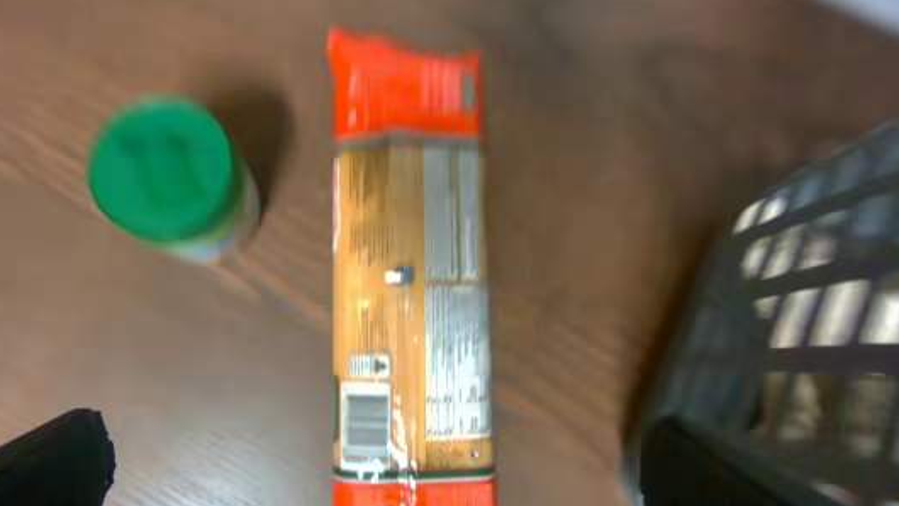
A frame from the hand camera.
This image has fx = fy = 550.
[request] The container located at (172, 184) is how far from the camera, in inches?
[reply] About 9.8 inches.
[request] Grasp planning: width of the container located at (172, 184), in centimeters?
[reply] The container located at (172, 184): about 6.2 centimeters.
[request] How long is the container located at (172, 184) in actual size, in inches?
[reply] It measures roughly 3.5 inches.
